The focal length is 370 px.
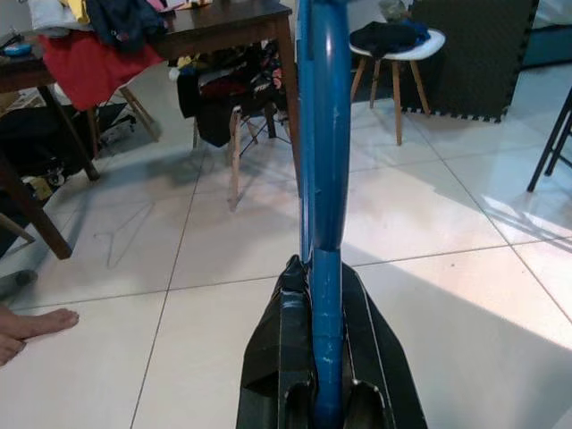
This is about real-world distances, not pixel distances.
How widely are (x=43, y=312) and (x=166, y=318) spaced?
17.87 inches

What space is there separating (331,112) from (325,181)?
0.039ft

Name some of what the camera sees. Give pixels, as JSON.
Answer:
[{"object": "hanger", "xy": [323, 170]}]

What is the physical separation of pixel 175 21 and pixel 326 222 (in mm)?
1289

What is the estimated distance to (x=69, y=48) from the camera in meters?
0.948

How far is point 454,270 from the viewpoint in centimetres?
106.7

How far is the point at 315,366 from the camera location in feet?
0.223

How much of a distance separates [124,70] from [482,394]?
1.193m

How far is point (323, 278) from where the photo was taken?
7.1 centimetres

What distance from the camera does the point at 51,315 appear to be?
1124 millimetres

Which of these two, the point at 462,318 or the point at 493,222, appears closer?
the point at 462,318

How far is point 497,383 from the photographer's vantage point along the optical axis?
828 millimetres

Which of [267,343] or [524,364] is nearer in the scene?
[267,343]

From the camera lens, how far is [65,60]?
3.150 feet

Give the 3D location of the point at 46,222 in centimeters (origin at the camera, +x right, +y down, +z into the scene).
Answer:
(-88.5, 3.9, 131.1)

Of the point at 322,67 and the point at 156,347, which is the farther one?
the point at 156,347

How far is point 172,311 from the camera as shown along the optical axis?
1.120 m

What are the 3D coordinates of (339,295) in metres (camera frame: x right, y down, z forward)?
(0.010, 0.017, 0.073)
